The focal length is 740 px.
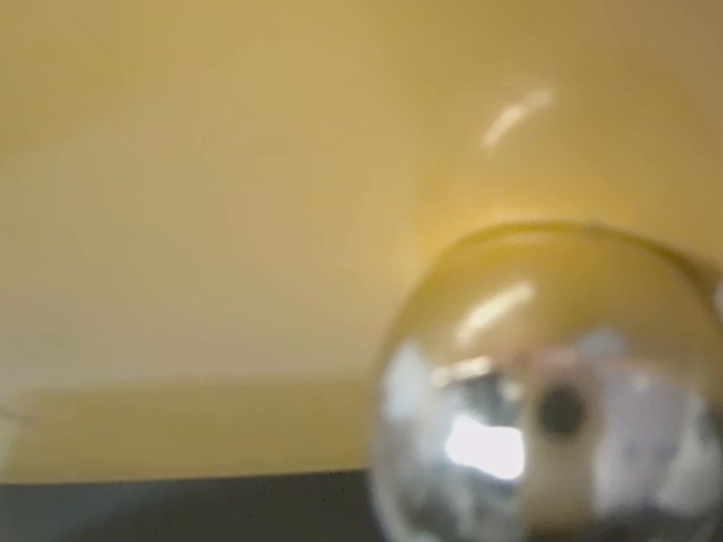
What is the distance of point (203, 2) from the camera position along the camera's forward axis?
49 millimetres

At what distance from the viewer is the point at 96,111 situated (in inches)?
2.24

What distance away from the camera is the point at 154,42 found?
52 millimetres

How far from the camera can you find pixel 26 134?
6.0cm

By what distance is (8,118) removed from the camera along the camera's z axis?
60mm

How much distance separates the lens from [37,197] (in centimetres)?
6.5

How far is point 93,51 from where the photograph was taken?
0.054 meters
